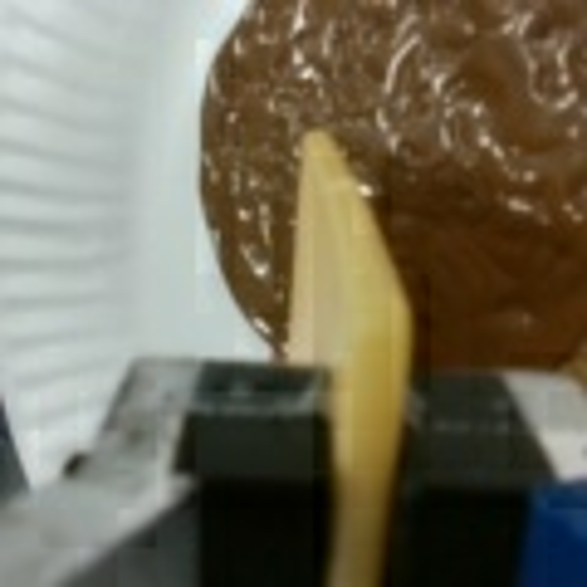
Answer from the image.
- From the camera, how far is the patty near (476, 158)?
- 10.2cm
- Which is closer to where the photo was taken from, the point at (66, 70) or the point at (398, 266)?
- the point at (398, 266)
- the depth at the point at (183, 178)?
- 15.9cm
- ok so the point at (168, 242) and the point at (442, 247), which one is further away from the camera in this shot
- the point at (168, 242)
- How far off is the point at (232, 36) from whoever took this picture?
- 12.0cm
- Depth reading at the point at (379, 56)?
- 10.8cm
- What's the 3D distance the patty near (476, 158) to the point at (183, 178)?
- 7.7cm
